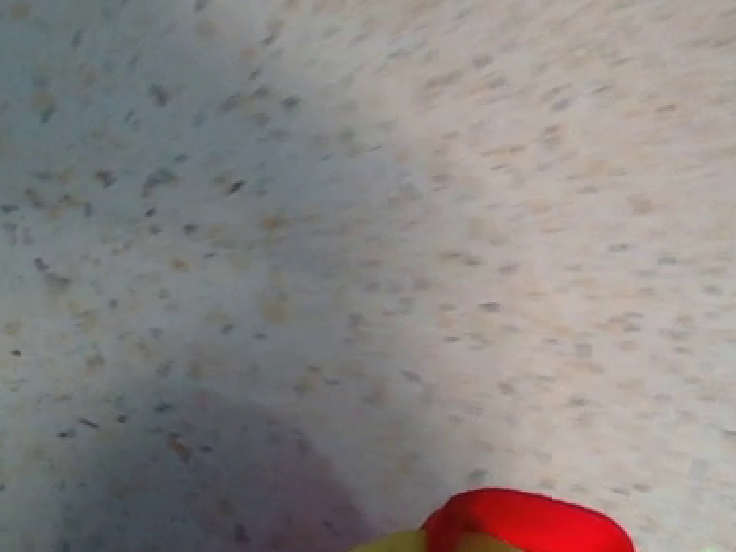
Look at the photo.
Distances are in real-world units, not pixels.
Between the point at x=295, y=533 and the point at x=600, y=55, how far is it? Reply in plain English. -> Just about 14.5cm.
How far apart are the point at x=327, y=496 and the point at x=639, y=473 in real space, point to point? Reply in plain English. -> About 9.8cm.
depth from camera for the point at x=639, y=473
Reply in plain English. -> The camera is 20.7cm from the point at x=639, y=473.
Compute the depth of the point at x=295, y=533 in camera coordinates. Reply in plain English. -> That's 15.5cm.
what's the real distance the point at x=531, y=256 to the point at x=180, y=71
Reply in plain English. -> Just about 9.3cm.
